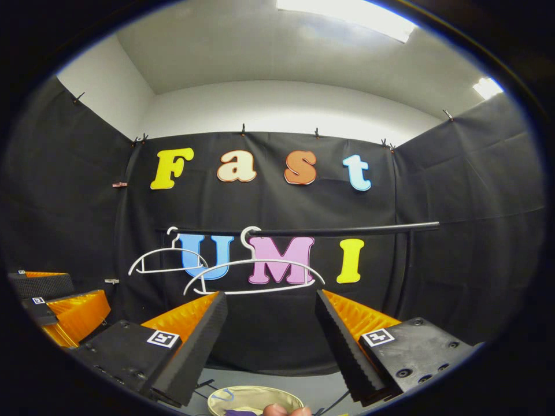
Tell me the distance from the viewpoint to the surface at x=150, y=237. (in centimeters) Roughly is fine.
Maybe 90 cm.
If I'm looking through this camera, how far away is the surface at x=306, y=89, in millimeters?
It's about 1593 mm away.
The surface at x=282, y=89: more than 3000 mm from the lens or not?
No
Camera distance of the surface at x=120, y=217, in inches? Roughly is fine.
It's about 34 in away.
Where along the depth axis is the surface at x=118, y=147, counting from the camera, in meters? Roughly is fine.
Looks like 0.90 m.
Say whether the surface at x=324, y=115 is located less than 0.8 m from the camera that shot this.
No
